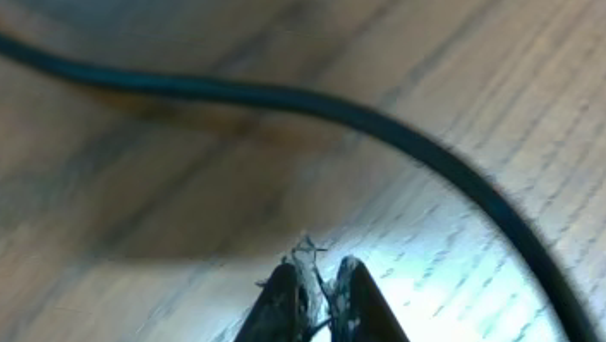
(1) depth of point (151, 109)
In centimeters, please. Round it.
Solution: 13 cm
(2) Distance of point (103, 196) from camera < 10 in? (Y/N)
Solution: Y
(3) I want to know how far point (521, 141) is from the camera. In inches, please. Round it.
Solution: 5 in
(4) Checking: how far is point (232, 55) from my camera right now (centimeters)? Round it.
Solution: 13 cm
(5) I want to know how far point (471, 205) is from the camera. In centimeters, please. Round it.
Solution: 14 cm
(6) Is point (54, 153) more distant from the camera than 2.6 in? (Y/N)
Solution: Y
